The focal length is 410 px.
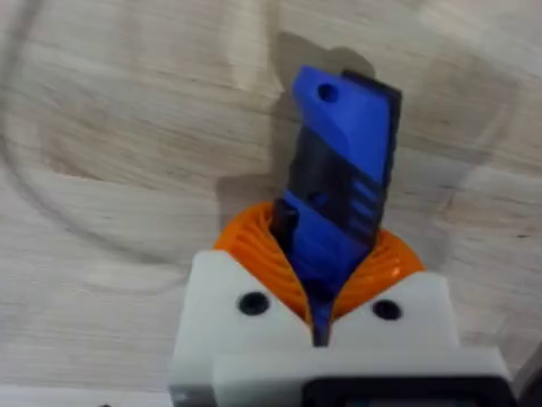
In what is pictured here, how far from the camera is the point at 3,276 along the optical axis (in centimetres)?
21.1

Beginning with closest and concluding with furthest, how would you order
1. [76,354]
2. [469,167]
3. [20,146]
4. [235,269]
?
[235,269] < [20,146] < [469,167] < [76,354]

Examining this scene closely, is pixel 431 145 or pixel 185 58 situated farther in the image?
pixel 431 145

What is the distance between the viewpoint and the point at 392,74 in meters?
0.18

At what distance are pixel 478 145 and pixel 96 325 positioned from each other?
0.720ft

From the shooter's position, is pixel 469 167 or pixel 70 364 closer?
pixel 469 167

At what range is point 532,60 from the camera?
179 millimetres

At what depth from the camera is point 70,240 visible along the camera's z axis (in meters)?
0.20

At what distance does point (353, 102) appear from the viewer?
16.1 centimetres

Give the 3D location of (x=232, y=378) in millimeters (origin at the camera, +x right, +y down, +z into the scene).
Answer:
(-10, 45, 109)

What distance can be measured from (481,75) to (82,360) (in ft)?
0.84

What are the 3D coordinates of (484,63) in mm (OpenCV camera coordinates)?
(97, -63, 179)

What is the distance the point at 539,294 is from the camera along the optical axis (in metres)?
0.25

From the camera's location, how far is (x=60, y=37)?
16.3 centimetres

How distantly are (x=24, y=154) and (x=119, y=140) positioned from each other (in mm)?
39

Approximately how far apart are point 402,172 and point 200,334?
12.5cm

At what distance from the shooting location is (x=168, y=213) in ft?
0.66

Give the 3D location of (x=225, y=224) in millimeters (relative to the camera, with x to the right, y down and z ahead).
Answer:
(-22, 10, 207)

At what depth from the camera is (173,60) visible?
16.9cm

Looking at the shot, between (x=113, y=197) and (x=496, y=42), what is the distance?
0.610 ft

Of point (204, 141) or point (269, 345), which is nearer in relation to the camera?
point (269, 345)

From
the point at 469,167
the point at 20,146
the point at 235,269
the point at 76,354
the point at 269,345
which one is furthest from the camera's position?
the point at 76,354

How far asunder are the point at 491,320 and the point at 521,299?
0.90 inches
